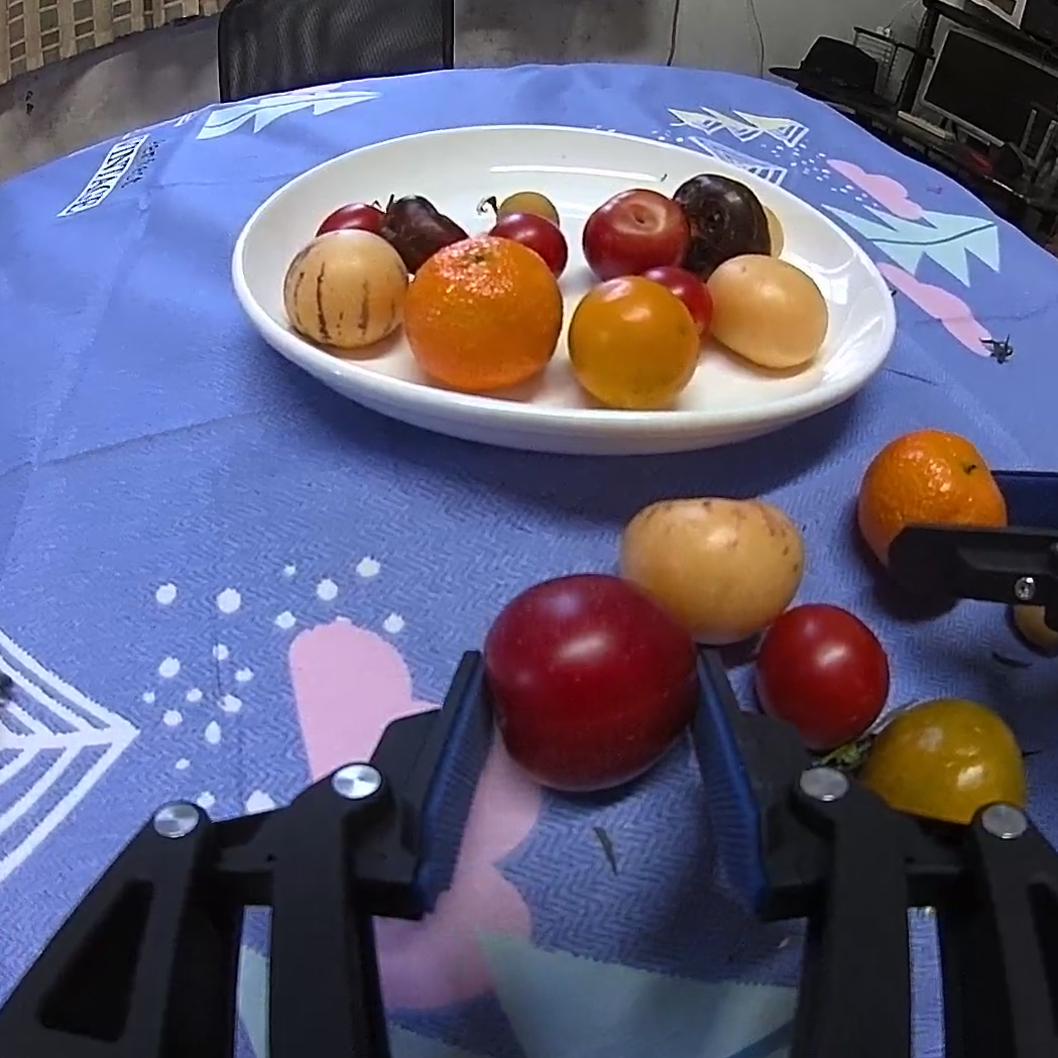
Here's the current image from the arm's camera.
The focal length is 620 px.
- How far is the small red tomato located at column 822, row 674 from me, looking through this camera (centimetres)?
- 11.8 cm.
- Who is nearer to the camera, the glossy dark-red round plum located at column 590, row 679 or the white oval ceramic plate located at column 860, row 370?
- The glossy dark-red round plum.
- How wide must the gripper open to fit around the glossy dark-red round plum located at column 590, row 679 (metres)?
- 0.038 m.
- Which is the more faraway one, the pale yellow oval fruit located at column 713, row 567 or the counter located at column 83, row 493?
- The counter.
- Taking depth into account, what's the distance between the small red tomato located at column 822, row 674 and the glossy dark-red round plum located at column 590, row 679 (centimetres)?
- 5.3 cm.
